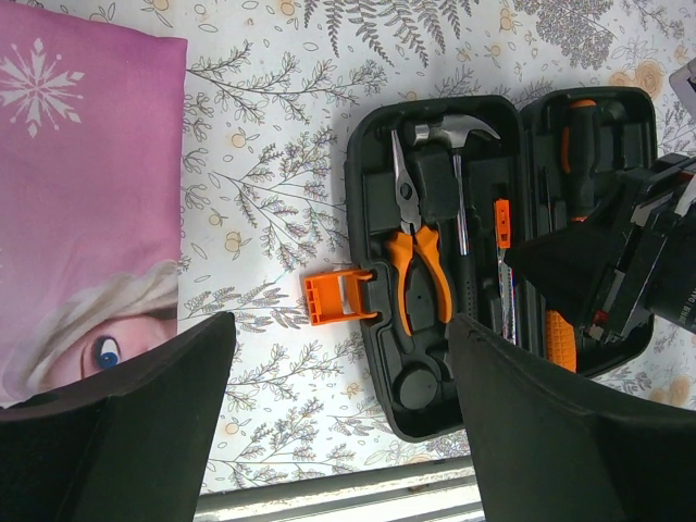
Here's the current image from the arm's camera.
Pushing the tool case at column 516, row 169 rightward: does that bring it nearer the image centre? no
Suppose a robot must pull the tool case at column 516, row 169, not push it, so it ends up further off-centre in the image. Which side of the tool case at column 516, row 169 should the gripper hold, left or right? right
